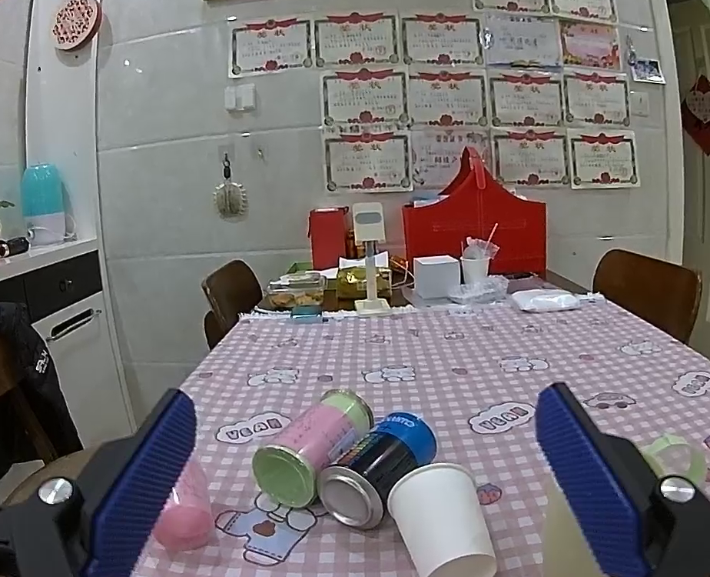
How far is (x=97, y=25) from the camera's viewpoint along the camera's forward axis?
134.9 centimetres

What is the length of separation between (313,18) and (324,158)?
1.591ft

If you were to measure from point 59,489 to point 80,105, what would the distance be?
5.928 feet

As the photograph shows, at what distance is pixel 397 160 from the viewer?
4.852 ft

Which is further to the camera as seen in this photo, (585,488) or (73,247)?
(73,247)

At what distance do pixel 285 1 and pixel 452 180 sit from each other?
2.739ft

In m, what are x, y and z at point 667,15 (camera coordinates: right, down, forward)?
(1.212, -1.038, 1.309)

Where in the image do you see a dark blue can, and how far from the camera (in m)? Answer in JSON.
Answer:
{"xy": [379, 468], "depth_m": 0.372}

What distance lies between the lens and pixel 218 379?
0.706 meters

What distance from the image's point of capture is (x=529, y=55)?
1.382 metres

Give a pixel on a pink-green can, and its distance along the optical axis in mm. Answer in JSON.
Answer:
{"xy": [314, 441], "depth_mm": 413}

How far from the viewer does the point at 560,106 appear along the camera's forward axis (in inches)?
55.78

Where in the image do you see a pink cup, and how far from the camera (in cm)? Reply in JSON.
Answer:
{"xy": [184, 507], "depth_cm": 33.5}

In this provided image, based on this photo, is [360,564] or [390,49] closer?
[360,564]

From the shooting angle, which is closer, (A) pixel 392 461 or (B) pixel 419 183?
(A) pixel 392 461

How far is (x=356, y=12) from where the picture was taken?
1.375m

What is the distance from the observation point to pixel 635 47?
1351mm

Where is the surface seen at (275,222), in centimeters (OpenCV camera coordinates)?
(-26.2, -21.5, 153.4)

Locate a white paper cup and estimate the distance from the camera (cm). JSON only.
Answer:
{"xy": [445, 526], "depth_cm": 29.7}

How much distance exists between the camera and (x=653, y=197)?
1470 mm

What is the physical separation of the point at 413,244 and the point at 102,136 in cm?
117.4
